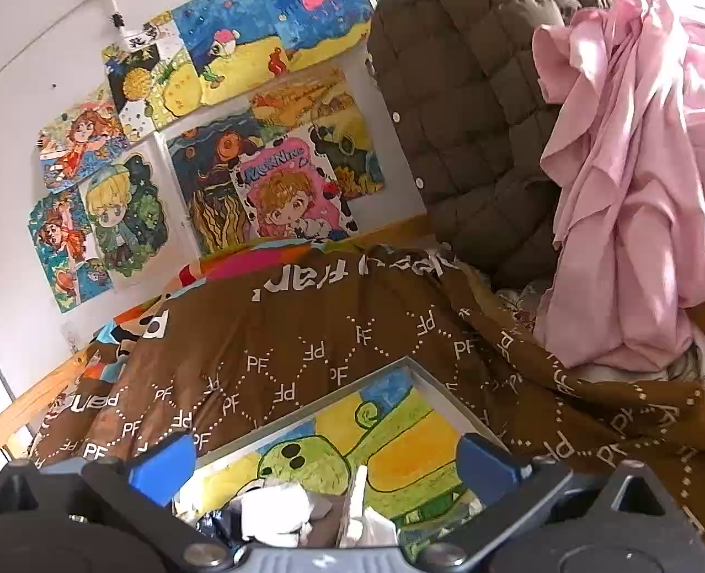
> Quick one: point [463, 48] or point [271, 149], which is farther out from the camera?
Point [271, 149].
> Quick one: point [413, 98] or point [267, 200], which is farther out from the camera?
Point [267, 200].
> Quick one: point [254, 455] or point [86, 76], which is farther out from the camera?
Point [86, 76].
